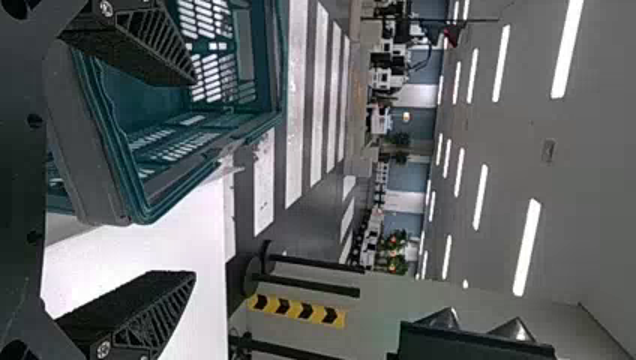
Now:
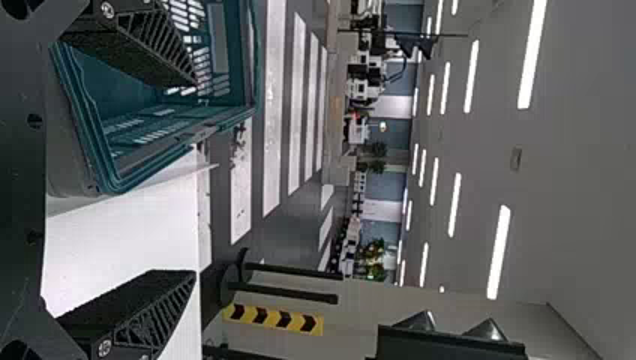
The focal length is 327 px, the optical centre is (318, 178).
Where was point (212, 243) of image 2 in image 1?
[236, 236]
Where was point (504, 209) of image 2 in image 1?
[534, 203]
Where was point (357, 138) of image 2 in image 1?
[380, 129]
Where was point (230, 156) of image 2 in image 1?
[253, 150]
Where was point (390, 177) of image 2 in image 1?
[413, 168]
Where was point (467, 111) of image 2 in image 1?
[495, 100]
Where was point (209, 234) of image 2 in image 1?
[233, 227]
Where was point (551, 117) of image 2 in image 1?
[588, 107]
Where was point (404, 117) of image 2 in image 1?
[428, 106]
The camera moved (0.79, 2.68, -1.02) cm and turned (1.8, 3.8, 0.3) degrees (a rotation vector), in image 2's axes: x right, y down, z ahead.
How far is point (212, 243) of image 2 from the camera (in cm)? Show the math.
In image 1: (236, 236)
Lens distortion: small
Corrected for the turn = (236, 236) rotated by (-1.8, -3.8, -0.3) degrees = (212, 248)
Parallax in y = 248 - 243 = 5 px, too small to triangulate
Depth by eye: about 228.8 cm
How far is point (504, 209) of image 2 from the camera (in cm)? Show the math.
In image 1: (534, 203)
Lens distortion: small
Corrected for the turn = (534, 203) rotated by (-1.8, -3.8, -0.3) degrees = (505, 211)
Parallax in y = 211 - 209 = 2 px, too small to triangulate
Depth by eye: about 389.2 cm
